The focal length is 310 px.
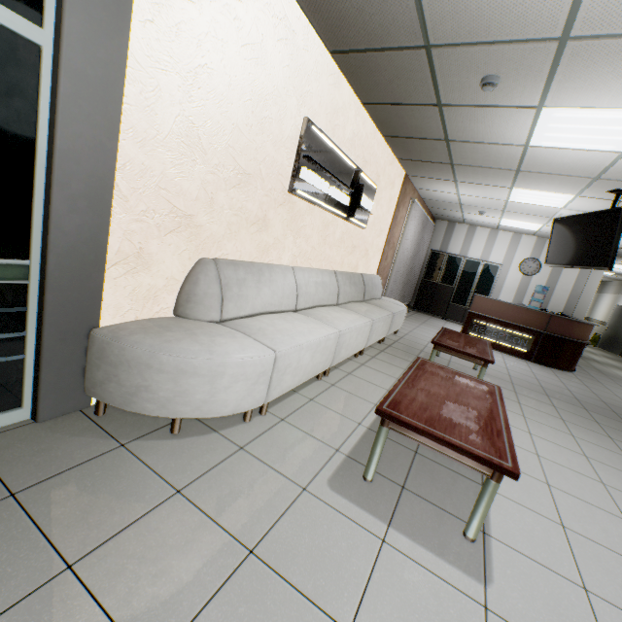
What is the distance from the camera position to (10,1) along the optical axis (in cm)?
134

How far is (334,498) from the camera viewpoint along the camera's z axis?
186 cm

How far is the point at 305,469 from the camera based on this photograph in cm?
203

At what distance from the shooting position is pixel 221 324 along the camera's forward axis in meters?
2.57

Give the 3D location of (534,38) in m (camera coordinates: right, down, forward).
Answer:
(1.69, -2.07, 2.36)

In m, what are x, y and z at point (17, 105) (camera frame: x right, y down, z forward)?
(-1.37, -0.96, 1.46)

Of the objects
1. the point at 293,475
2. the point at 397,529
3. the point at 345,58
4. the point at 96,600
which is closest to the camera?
the point at 96,600

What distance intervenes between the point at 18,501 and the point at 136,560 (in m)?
0.63

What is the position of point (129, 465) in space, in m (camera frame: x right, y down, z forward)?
(-1.01, 0.86, 1.73)

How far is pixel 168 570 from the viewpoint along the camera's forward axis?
1277mm

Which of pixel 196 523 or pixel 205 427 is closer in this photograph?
pixel 196 523

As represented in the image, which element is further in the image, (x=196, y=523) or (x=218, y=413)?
(x=218, y=413)

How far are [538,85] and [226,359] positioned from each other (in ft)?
12.0

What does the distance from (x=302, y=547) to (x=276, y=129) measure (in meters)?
3.15

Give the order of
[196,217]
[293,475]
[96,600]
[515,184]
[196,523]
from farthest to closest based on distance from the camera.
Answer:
[515,184]
[196,217]
[293,475]
[196,523]
[96,600]

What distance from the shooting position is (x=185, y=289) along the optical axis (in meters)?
2.41

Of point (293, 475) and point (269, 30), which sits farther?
point (269, 30)

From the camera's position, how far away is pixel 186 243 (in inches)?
94.7

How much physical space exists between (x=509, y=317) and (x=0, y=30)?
8.62 metres

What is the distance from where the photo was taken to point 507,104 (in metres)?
3.27

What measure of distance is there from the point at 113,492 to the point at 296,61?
352cm

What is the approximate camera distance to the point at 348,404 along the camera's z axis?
10.00ft

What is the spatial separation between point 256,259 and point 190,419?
165cm
